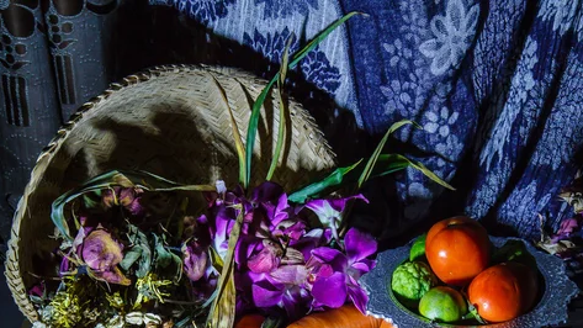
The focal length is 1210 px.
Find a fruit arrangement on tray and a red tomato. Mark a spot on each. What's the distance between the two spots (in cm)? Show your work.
Fruit arrangement on tray: at (466, 276), depth ≈ 124.0 cm
Red tomato: at (503, 291), depth ≈ 119.7 cm
Gap across the image ≈ 3.5 cm
Depth gap = 124.0 − 119.7 = 4.3 cm
Total distance = √(gap across the image² + depth gap²) = √(3.5² + 4.3²) = 5.5 cm
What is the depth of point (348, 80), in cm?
146.5
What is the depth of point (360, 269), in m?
1.317
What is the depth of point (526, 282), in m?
1.217
